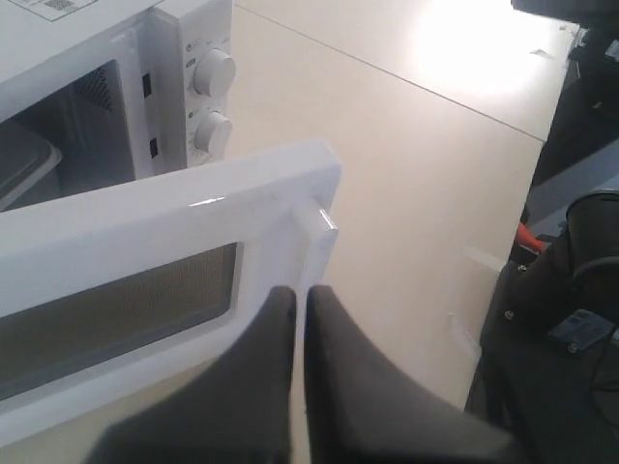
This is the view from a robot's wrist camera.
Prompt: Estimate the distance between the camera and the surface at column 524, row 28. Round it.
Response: Around 101 centimeters.

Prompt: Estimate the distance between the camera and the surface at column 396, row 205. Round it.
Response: Around 64 centimeters.

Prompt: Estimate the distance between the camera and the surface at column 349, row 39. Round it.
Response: Around 89 centimeters.

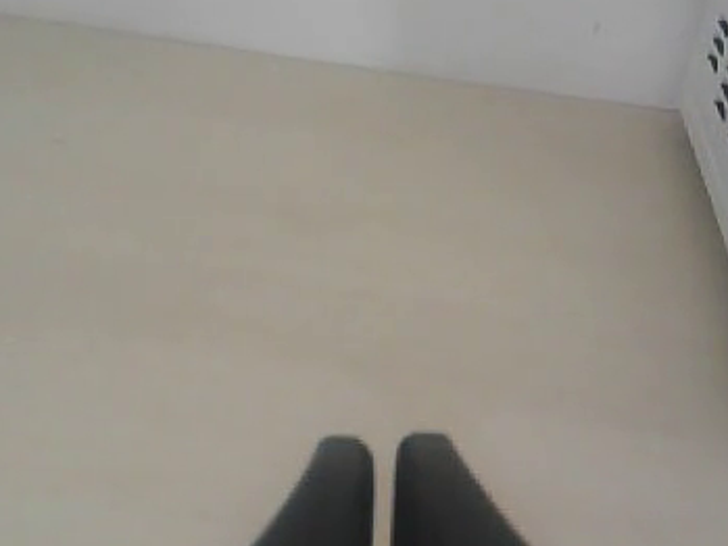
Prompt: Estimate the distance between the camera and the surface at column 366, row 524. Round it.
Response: Around 9 centimeters.

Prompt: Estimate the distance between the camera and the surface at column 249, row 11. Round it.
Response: Around 69 centimeters.

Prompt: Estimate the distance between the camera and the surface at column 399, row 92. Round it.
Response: Around 68 centimeters.

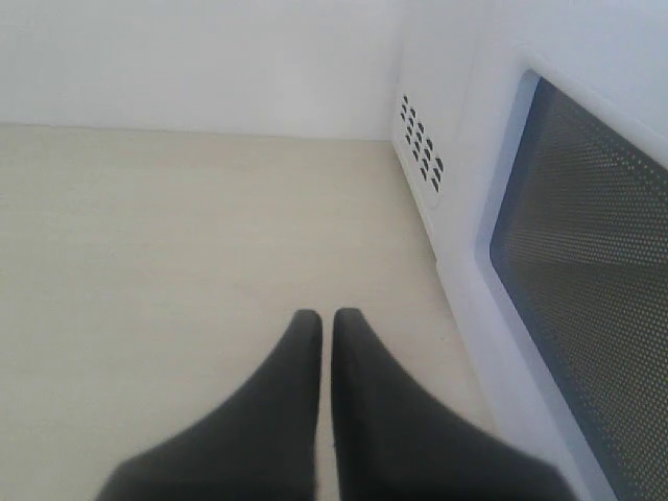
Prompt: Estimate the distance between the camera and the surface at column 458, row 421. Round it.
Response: Around 7 centimeters.

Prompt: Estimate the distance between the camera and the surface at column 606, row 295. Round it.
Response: Around 24 centimeters.

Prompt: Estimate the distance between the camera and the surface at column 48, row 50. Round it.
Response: Around 62 centimeters.

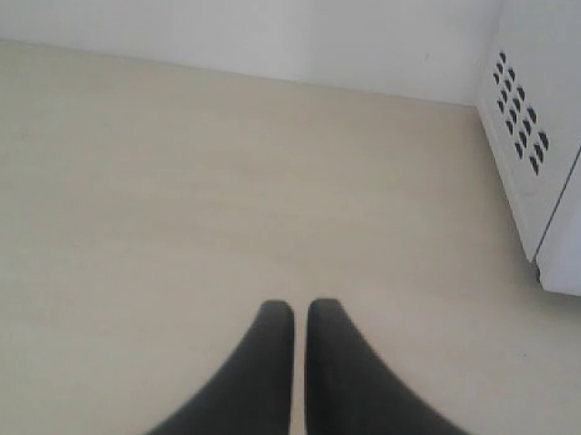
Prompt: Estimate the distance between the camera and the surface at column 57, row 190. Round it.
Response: Around 49 centimeters.

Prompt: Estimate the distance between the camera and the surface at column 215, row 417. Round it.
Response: Around 7 centimeters.

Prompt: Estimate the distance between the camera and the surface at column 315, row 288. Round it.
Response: Around 42 centimeters.

